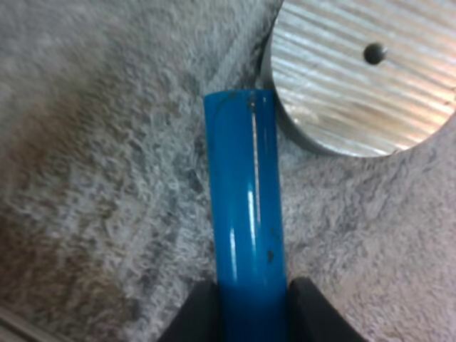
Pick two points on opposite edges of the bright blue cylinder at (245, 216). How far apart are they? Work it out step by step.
True size ≈ 1.5 cm
Endpoints: (213, 219), (281, 214)
Size in pixels = √((281 - 213)² + (219 - 214)²) = 68 px
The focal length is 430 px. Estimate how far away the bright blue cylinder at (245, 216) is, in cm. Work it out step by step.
Distance from the camera = focal length · true size / size in pixels = 430 · 1.5 / 68 = 9.5 cm
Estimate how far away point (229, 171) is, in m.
0.090
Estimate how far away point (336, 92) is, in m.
0.105
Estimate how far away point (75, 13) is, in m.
0.126
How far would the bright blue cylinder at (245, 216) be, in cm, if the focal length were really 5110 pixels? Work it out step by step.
Distance from the camera = focal length · true size / size in pixels = 5110 · 1.5 / 68 = 112.7 cm
